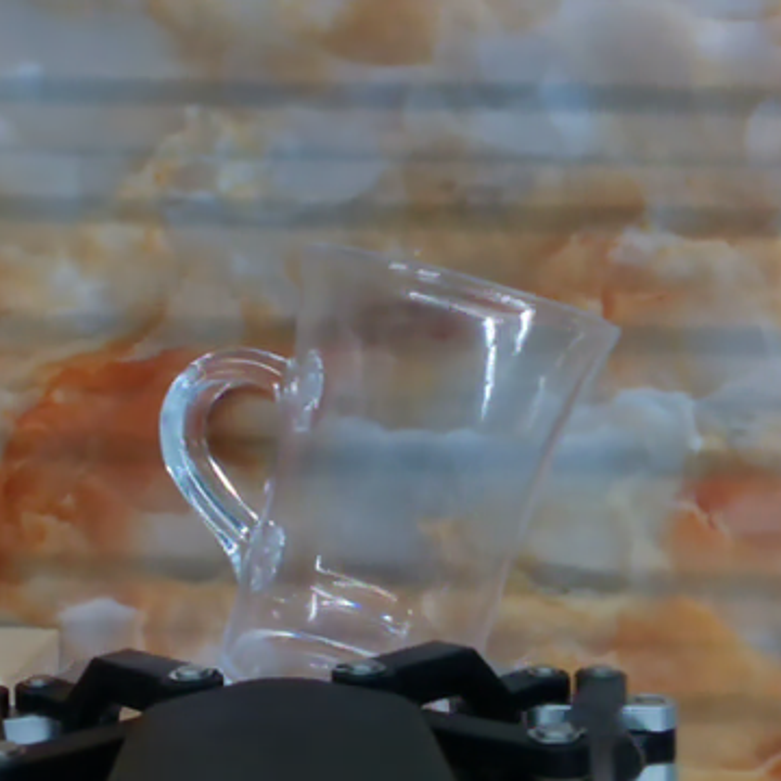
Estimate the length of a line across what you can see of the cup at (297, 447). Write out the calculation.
Actual size: about 12.7 cm
Opposite edges: (170, 392), (519, 543)
Size in the image = sqrt((519 - 170)^2 + (543 - 392)^2) = 380 px
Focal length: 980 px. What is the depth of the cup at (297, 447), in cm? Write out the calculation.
Distance from the camera = focal length * actual size / size in the image = 980 * 12.7 / 380 = 32.8 cm
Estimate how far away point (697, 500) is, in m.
0.325
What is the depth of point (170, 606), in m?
0.327
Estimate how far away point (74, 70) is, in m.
0.333
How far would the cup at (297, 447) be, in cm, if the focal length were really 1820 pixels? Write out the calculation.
Distance from the camera = focal length * actual size / size in the image = 1820 * 12.7 / 380 = 60.8 cm
